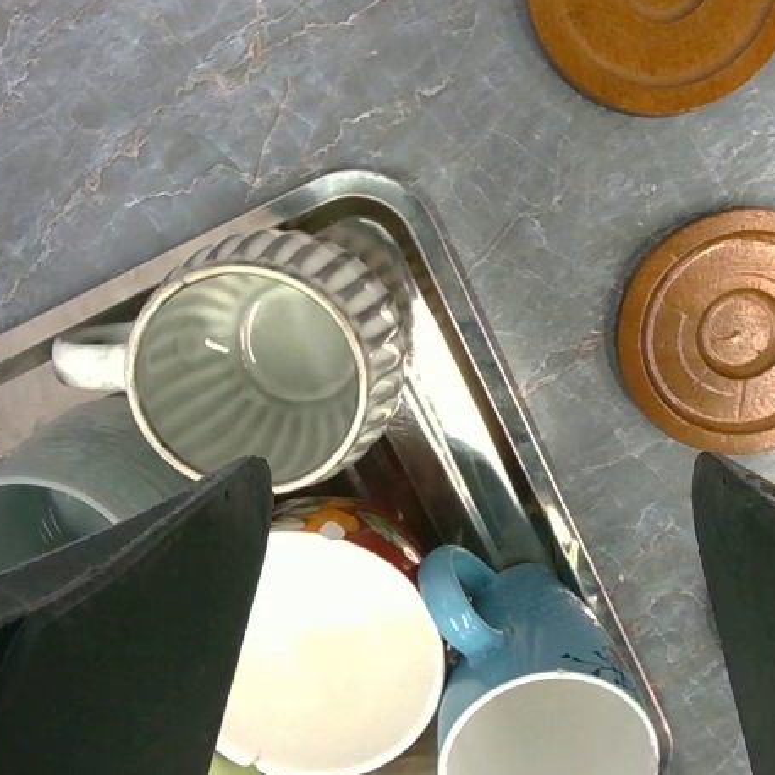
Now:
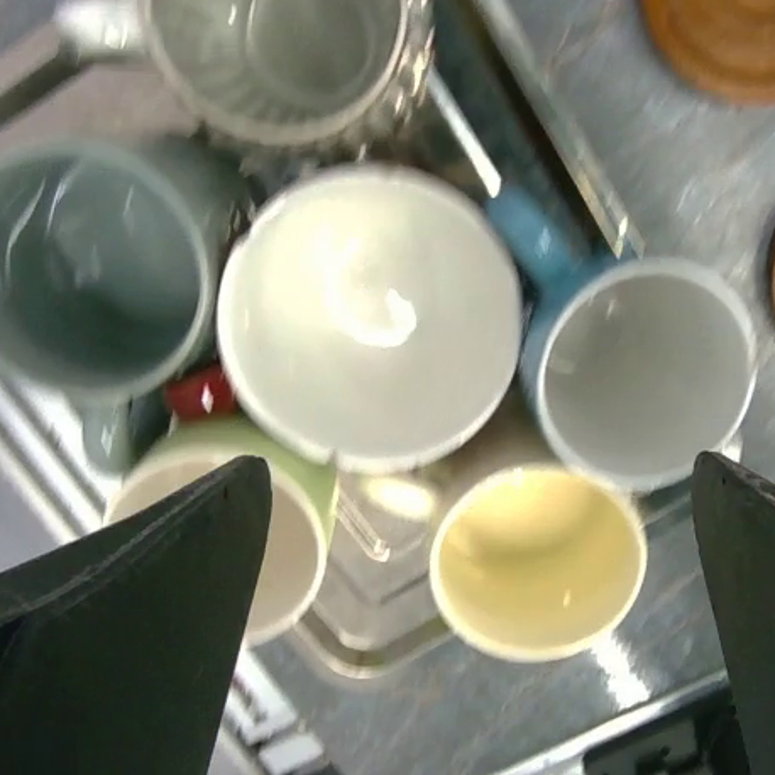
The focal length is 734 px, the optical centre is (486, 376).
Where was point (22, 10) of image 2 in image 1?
[47, 285]
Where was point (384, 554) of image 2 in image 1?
out of view
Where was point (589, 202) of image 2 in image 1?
[549, 517]
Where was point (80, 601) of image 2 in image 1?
on the gripper
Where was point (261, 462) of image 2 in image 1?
on the gripper
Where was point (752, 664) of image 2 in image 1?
on the gripper
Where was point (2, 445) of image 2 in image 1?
out of view
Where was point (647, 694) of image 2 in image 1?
out of view
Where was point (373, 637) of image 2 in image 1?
out of view
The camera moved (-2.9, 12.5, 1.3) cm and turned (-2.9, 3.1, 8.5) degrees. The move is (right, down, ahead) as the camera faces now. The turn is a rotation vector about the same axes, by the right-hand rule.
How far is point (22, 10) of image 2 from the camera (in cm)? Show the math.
In image 1: (47, 285)
Lens distortion: small
Corrected for the turn = (47, 285) rotated by (2.9, -3.1, -8.5) degrees = (-23, 315)
Disparity in y = 315 - 10 = 305 px
Pixels from centre = 315 - 376 = -61 px
Depth = (focal length * move down - pixels from centre * move ahead) / disparity = (734 * 12.5 - (-61) * 1.3) / 305 = (9175 - (-79.3)) / 305 = 9254.3 / 305 = 30.3 cm
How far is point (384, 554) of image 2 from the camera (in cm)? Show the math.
In image 1: out of view, so can't triangulate
Depth ~ 38.9 cm
